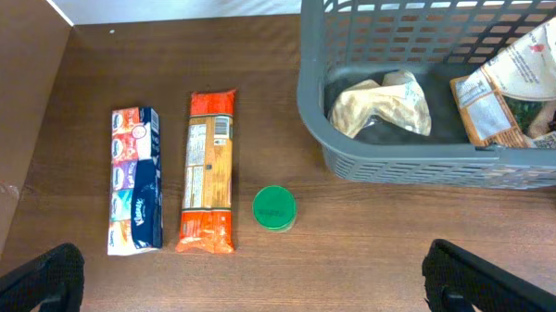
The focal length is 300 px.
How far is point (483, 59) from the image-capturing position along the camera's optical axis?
0.535 m

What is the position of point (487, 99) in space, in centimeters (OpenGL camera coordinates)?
(32.1, 8.6, -46.2)

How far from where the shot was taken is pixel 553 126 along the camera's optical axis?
0.398m

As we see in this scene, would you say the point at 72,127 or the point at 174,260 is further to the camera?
the point at 72,127

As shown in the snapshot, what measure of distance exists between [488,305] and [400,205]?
475 mm

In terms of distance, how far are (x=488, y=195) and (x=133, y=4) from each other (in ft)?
2.636

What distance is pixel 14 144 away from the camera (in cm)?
57.0

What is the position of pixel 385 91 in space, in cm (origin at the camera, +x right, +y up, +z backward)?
(17.1, 10.4, -48.4)

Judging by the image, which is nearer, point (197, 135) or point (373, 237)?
point (373, 237)

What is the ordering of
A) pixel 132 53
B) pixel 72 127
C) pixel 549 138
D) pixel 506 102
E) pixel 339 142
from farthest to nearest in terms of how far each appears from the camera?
pixel 132 53, pixel 72 127, pixel 506 102, pixel 549 138, pixel 339 142

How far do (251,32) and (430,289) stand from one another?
660 millimetres

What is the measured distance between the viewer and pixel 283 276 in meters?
0.498

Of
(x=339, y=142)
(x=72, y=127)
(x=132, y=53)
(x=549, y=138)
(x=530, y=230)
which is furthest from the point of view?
(x=132, y=53)

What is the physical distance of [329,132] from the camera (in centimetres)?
27.4

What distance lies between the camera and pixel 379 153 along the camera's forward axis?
0.867ft

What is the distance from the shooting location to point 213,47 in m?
0.661

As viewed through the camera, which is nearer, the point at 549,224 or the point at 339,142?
the point at 339,142

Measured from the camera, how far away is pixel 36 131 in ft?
2.034

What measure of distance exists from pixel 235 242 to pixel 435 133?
0.395 m

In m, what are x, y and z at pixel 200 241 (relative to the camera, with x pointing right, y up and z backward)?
(-0.130, -0.143, -0.503)

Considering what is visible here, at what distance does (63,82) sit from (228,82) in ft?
1.258

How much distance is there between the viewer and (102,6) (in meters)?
0.662

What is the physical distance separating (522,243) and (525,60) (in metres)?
0.285
